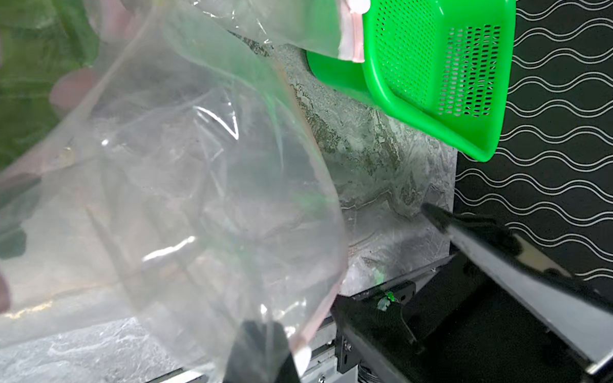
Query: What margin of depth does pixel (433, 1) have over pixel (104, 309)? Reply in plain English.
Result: Along the viewing axis, pixel (433, 1) lies beyond pixel (104, 309) by 313 mm.
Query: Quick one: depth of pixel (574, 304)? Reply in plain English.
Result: Measured from the camera, pixel (574, 304) is 165 mm away.
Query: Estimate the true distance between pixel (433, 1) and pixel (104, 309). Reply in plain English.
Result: distance from pixel (433, 1) to pixel (104, 309) is roughly 576 mm
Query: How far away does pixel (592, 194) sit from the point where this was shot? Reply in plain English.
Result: Pixel (592, 194) is at a depth of 614 mm.
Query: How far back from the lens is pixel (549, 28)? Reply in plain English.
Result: Pixel (549, 28) lies at roughly 640 mm from the camera.
